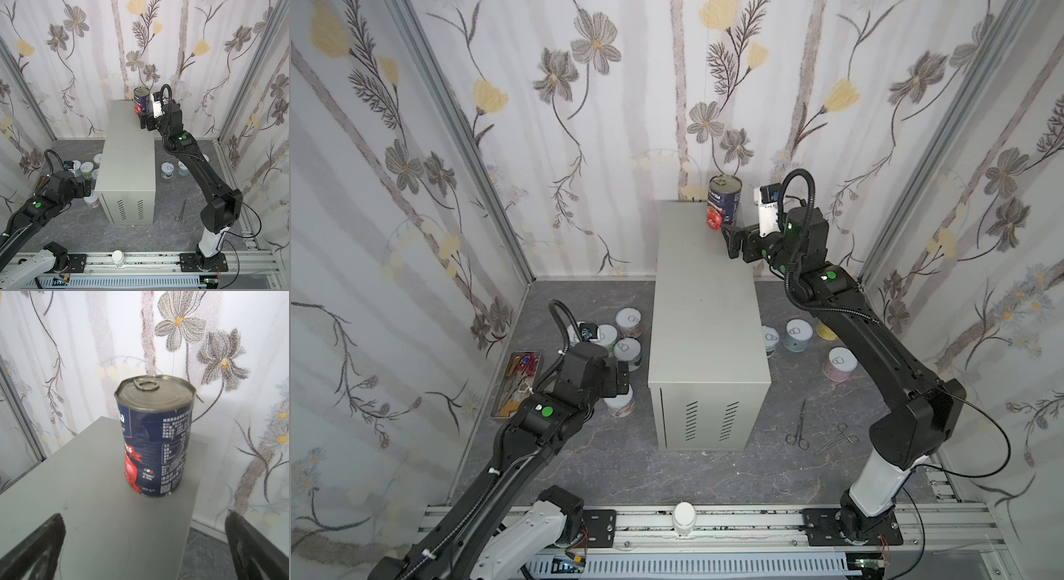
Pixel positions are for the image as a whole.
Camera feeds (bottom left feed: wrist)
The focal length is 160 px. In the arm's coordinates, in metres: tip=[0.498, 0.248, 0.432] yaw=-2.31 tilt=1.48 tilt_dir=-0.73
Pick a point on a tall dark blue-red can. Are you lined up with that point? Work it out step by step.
Tall dark blue-red can: pixel (154, 436)
Where the gripper would land if lowered straight down: (146, 575)
Gap right in the image ≈ 0.011 m
Gap up in the image ≈ 0.061 m
Image right, in the arm's axes = (cos(yaw), sin(yaw)) = (cos(-2.31), sin(-2.31)) = (-0.674, -0.739)
Image up, in the arm's axes = (-sin(yaw), cos(yaw)) = (0.739, -0.674)
Move = gap right × image right + gap up × image up = 0.011 × (-0.674, -0.739) + 0.061 × (0.739, -0.674) = (0.038, -0.049) m
Target = tip + move = (0.498, 0.248) + (0.038, -0.049) = (0.536, 0.199) m
Distance to move = √(0.038² + (-0.049)²) = 0.062 m
Lined up (within 0.02 m)? 0.062 ≥ 0.02, so no
